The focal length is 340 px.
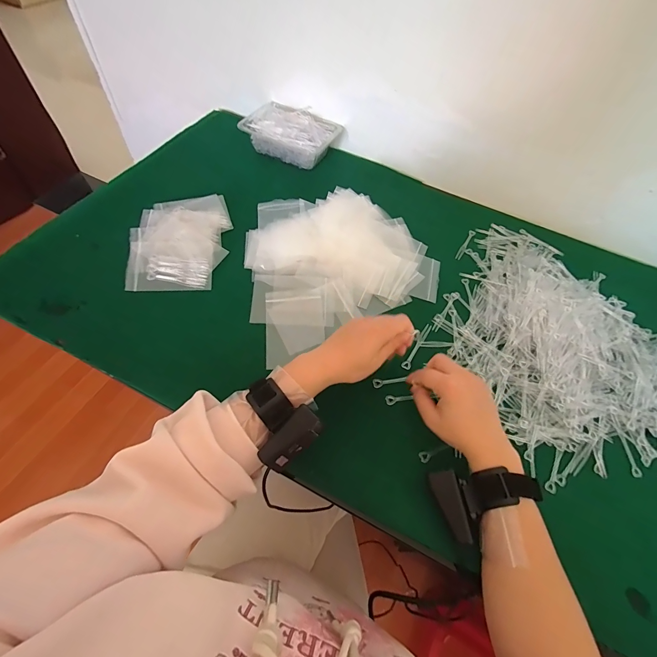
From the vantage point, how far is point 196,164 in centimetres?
72.6

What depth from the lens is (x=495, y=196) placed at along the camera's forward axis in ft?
2.124

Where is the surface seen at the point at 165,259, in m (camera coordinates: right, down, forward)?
(-0.245, -0.104, 0.518)

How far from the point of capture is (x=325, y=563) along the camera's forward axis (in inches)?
21.33

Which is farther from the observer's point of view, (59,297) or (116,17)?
(116,17)

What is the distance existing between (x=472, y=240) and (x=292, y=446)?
488mm

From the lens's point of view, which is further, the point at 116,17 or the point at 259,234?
the point at 116,17

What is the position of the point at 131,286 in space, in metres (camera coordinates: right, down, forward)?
(-0.284, -0.060, 0.497)

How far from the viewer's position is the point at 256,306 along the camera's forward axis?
1.637 feet

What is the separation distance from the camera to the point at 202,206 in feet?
1.919

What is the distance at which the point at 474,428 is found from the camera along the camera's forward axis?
1.168 feet

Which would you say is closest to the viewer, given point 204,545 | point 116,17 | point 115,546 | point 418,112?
point 115,546

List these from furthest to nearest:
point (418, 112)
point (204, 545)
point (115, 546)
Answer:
point (418, 112) → point (204, 545) → point (115, 546)

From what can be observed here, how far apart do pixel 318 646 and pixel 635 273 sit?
743 mm

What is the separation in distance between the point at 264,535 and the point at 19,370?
1.238 metres

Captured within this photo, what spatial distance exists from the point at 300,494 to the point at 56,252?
1.665 feet

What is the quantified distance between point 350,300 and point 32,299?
450 millimetres

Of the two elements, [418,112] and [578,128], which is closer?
[578,128]

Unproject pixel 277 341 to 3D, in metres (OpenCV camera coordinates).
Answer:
(-0.070, 0.017, 0.473)

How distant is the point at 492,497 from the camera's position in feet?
1.108

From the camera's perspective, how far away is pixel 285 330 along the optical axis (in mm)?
485

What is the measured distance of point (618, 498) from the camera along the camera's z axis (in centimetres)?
41.5

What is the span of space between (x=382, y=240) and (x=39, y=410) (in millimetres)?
1313
